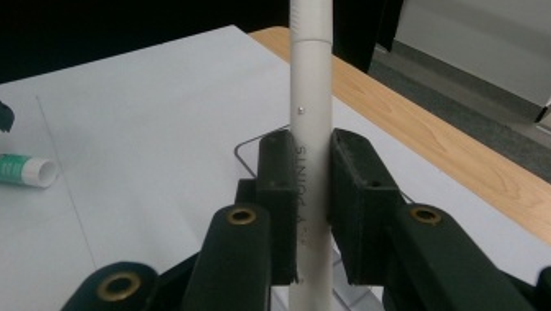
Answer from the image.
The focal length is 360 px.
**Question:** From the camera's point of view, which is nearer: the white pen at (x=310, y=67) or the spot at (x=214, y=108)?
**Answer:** the white pen at (x=310, y=67)

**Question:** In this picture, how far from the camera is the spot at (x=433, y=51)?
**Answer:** about 1.666 m

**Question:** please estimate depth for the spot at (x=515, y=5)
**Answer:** about 1.316 m

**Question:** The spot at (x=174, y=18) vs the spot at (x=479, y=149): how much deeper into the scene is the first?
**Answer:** about 0.464 m

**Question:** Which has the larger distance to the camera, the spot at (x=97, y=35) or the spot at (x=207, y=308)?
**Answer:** the spot at (x=97, y=35)

